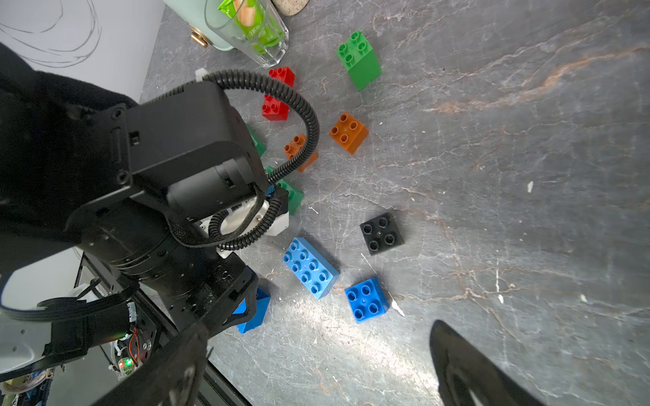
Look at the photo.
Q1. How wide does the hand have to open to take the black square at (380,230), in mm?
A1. About 34 mm.

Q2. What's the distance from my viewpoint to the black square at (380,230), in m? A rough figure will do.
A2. About 0.22 m.

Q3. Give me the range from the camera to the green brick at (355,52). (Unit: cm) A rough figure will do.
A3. About 24 cm.

